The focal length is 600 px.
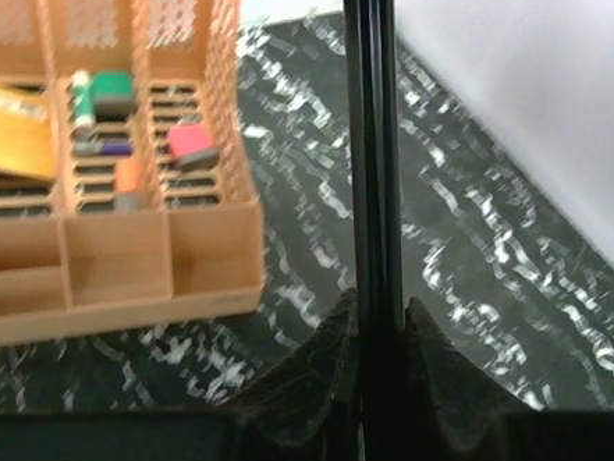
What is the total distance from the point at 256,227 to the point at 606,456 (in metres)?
0.54

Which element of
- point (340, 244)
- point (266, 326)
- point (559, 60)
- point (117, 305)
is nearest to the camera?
point (117, 305)

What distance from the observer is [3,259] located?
0.53m

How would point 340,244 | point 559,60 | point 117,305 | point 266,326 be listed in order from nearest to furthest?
point 117,305 → point 266,326 → point 340,244 → point 559,60

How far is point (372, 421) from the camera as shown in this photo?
10.9 centimetres

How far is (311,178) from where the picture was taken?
2.356 feet

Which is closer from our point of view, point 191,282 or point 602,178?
point 191,282

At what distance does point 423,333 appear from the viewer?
4.35 inches

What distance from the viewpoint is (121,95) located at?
690 millimetres

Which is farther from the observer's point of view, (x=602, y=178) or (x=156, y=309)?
(x=602, y=178)

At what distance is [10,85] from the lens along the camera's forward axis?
66.9 cm

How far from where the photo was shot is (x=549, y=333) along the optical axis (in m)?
0.66

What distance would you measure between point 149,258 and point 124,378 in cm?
10.9

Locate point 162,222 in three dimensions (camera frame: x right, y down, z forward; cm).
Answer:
(-12.3, -0.7, 54.6)

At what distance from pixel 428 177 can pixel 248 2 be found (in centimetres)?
35.3

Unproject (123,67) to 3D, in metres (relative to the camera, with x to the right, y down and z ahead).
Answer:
(-0.203, -0.184, 0.713)

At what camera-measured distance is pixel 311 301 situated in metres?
0.62

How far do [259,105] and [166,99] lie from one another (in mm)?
113

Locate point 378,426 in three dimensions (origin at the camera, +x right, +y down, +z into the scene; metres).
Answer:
(0.013, 0.036, 0.109)

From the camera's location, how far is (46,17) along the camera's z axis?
0.62m

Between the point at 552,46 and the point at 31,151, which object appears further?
the point at 552,46

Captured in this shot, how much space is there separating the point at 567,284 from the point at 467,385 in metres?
0.69

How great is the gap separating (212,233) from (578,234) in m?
0.48
